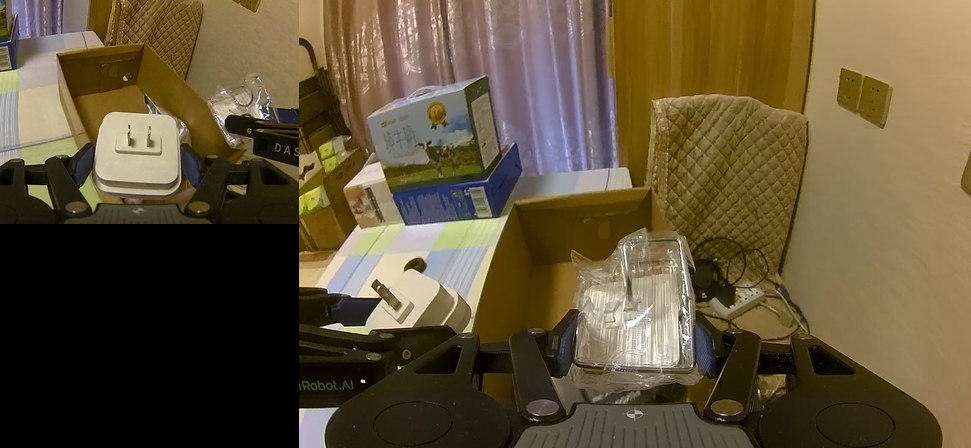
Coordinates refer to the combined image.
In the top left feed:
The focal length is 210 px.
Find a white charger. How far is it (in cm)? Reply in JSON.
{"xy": [137, 157], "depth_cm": 12.5}
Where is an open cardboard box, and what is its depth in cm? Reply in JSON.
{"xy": [166, 75], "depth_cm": 44.3}
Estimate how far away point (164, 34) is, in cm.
84.9
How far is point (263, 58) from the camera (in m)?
0.65
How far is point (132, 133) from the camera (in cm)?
13.8
